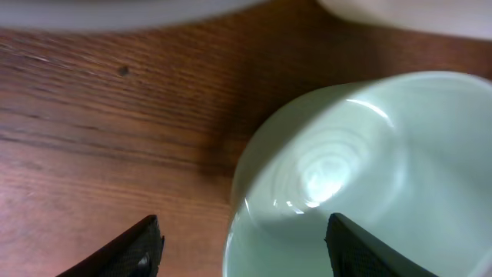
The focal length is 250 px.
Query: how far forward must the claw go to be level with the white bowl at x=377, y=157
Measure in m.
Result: Looks like 0.042 meters.
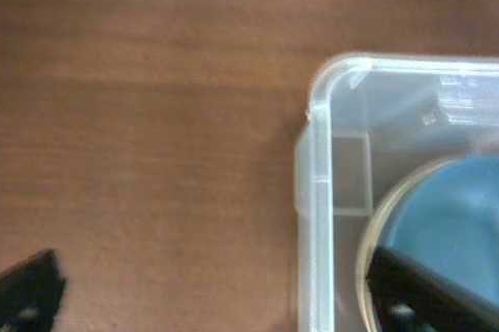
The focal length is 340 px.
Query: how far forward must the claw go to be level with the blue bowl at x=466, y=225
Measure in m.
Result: Looks like 0.155 meters.
